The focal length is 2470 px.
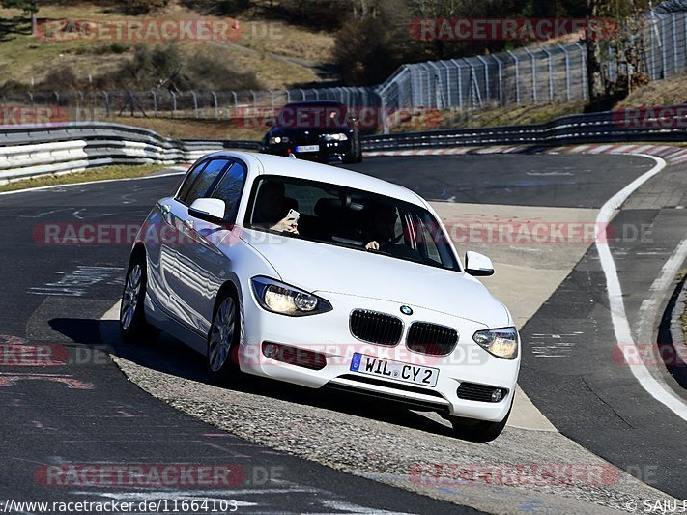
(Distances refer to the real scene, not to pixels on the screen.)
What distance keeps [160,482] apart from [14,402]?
10.5ft

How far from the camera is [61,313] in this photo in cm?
2228

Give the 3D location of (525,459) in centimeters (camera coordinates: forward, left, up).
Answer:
(1525, -112, -125)

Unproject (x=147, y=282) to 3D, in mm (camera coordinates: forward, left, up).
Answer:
(19695, 1566, -201)

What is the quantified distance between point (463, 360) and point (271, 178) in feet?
10.4

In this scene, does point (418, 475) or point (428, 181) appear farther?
point (428, 181)

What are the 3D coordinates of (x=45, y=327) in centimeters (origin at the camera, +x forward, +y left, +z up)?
(2062, 249, -58)

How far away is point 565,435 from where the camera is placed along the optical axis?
17.7 metres

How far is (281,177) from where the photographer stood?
18346mm

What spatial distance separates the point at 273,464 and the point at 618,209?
99.5 feet

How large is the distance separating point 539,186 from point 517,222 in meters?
10.5

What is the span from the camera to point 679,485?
590 inches

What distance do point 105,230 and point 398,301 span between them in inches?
789

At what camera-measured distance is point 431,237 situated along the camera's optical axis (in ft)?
61.0

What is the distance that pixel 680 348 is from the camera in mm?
23408

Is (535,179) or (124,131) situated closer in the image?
(535,179)

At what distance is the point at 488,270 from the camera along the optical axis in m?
17.9

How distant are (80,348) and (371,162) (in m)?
46.4

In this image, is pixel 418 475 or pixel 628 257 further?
pixel 628 257

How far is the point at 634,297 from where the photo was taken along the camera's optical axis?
29391 mm

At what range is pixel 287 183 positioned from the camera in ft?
60.0

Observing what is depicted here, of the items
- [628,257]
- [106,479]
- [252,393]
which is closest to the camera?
[106,479]

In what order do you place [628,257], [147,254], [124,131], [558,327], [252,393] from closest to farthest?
[252,393] → [147,254] → [558,327] → [628,257] → [124,131]
